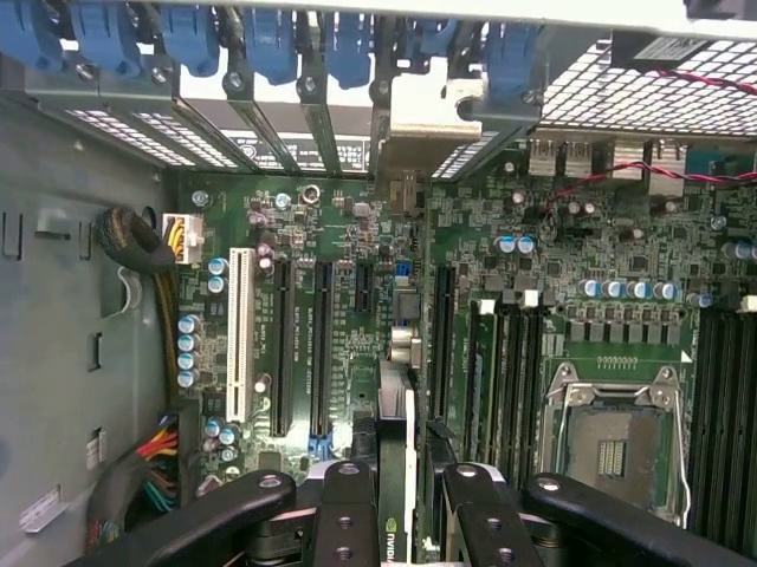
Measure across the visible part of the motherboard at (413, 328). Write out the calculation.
Actual size: about 27.3 cm
Edges: (181, 312), (698, 348)
Size in pixels = sqrt((698 - 181)^2 + (348 - 312)^2) = 518 px
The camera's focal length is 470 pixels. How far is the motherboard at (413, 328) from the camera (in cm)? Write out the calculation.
Depth = focal length * actual size / size in pixels = 470 * 27.3 / 518 = 24.8 cm
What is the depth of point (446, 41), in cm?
12.1
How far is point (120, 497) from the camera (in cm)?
17.8
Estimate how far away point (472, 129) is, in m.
0.12
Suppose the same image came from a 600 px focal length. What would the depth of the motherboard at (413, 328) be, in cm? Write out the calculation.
Depth = focal length * actual size / size in pixels = 600 * 27.3 / 518 = 31.6 cm
